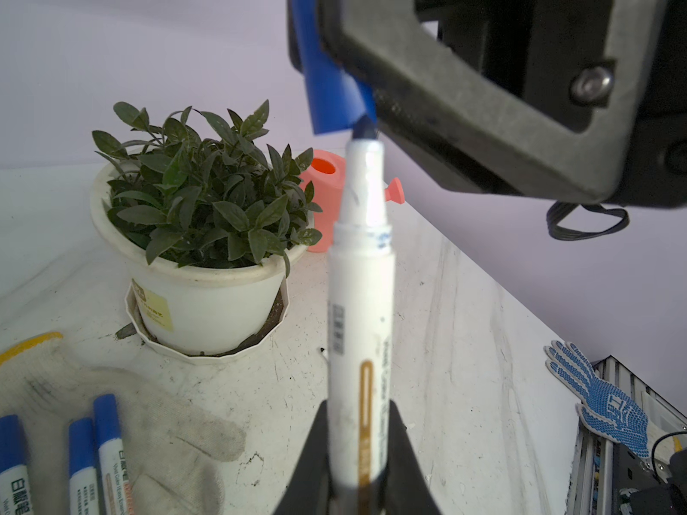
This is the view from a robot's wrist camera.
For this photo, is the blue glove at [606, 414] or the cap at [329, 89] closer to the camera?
the cap
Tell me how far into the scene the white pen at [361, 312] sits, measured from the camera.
2.1 in
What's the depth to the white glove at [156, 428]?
9.9 in
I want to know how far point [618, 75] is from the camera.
2.4 in
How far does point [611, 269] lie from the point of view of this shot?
20.1 in
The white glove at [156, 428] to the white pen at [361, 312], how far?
11.1 in
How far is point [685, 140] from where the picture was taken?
2.4 in
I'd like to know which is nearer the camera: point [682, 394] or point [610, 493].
point [610, 493]
